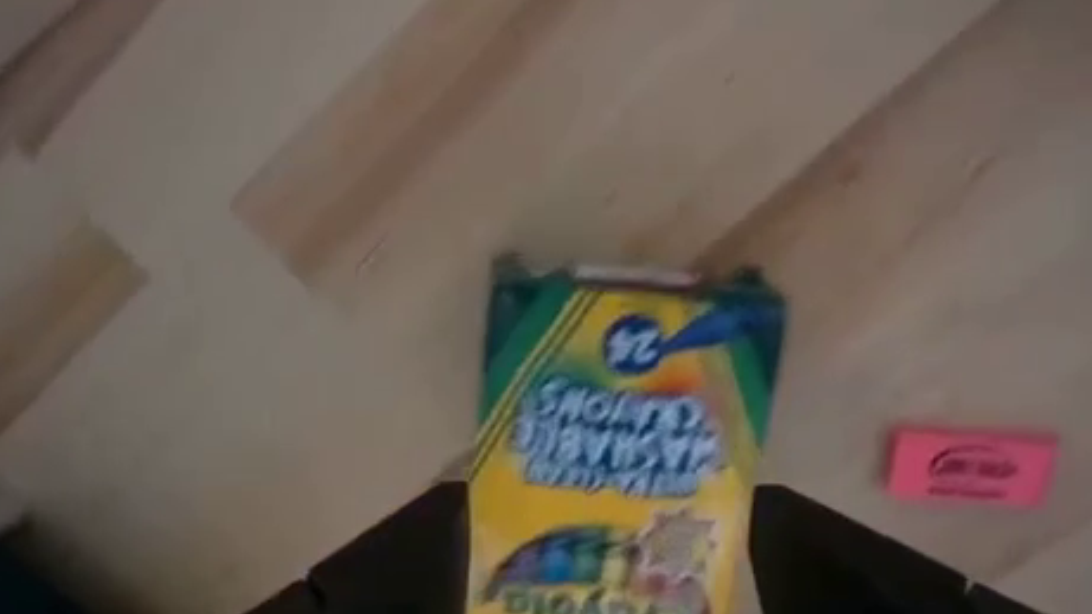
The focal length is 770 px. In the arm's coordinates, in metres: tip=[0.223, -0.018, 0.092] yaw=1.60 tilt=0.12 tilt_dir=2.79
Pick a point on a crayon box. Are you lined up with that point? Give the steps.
Crayon box: at (621, 458)
Spot straight below the gripper: (578, 388)
Offset right in the picture ≈ 0.011 m
Offset up in the picture ≈ -0.019 m
Picture right, in the arm's axes = (cos(yaw), sin(yaw)) = (cos(1.60), sin(1.60)) = (-0.029, 1.000)
Picture up, in the arm's axes = (-sin(yaw), cos(yaw)) = (-1.000, -0.029)
Move = offset right × picture right + offset up × picture up = 0.011 × (-0.029, 1.000) + (-0.019) × (-1.000, -0.029) = (0.019, 0.012) m
New position = tip + move = (0.223, -0.018) + (0.019, 0.012) = (0.242, -0.006) m
Distance to move = √(0.019² + 0.012²) = 0.022 m
Lined up (within 0.02 m)? 0.022 ≥ 0.02, so no
